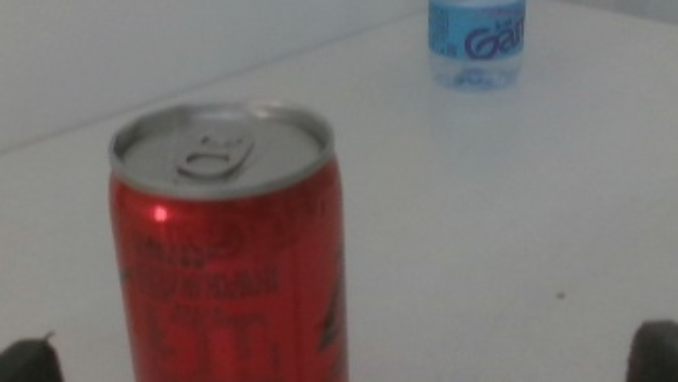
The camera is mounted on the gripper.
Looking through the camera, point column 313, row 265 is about 8.4 in away.
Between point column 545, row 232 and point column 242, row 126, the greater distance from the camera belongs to point column 545, row 232.
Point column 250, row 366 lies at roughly 8.4 in from the camera.
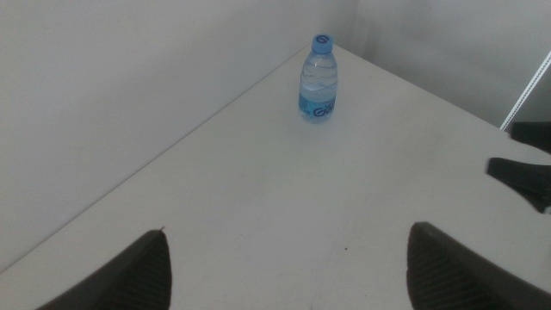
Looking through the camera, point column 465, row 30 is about 30.9 in away.
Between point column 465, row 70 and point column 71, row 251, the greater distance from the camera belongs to point column 465, row 70.
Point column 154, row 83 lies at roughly 22.9 in from the camera.
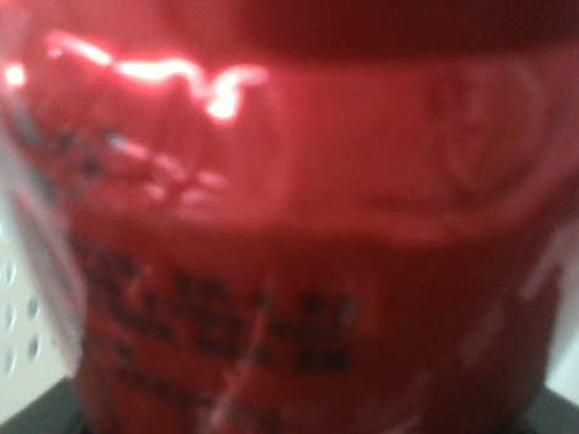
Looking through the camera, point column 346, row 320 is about 9.5 in away.
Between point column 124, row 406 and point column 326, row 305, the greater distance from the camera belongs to point column 326, row 305.
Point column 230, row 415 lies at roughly 6.2 in from the camera.
